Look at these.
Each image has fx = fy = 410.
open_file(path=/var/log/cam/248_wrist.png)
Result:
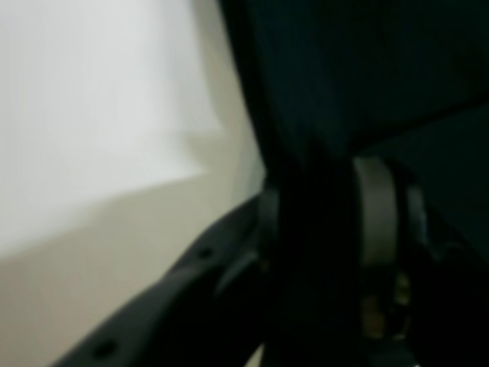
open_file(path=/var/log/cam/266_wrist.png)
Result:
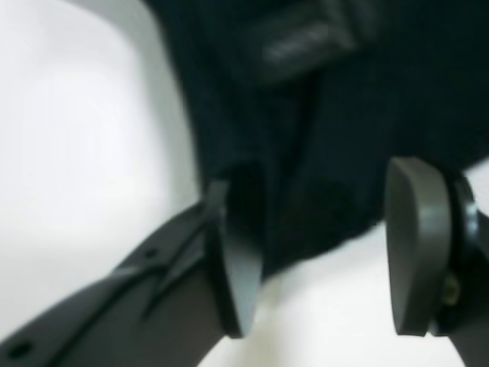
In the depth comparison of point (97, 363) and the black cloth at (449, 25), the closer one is point (97, 363).
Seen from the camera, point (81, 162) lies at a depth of 205 mm.
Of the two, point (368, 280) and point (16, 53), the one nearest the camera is point (368, 280).
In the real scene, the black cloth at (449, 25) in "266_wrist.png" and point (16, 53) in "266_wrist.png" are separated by 194 mm, point to point.
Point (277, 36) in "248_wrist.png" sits 120 mm from the camera.
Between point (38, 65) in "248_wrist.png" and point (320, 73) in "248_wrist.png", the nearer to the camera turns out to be point (320, 73) in "248_wrist.png".
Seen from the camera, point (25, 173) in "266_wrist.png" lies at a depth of 214 mm.
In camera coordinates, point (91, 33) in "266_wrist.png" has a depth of 204 mm.
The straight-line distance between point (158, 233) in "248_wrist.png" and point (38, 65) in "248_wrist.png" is 65 mm.
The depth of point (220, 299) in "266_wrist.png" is 96 mm.
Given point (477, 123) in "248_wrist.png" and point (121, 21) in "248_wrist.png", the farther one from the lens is point (121, 21) in "248_wrist.png".
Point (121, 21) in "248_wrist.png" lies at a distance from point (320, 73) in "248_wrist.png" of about 63 mm.
